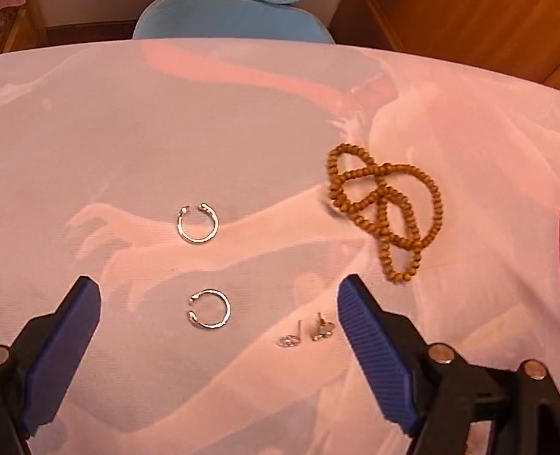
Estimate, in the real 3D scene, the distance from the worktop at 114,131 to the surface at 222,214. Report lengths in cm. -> 8.2
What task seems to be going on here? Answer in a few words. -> Picking up or sorting jewellery
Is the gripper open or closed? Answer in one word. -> Open
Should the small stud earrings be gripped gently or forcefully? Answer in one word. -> Gently
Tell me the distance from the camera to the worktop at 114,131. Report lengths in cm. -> 19.4
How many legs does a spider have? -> A spider has eight legs.
